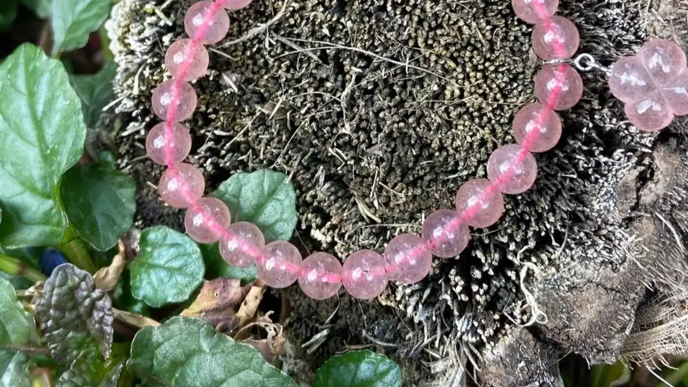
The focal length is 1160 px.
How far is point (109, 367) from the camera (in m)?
0.17
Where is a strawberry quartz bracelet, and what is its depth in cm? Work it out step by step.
Pixel: (471, 191)
Edge pixels: (154, 161), (674, 44)
Size in pixels = √((674 − 154)² + (161 − 44)²) = 533 px
Physical size ≈ 8.3 cm
Depth = focal length × physical size / size in pixels = 1160 × 8.3 / 533 = 18.1 cm
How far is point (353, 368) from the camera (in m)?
0.17
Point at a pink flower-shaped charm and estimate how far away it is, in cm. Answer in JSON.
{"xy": [656, 84], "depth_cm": 17.0}
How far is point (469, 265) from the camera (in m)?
0.18
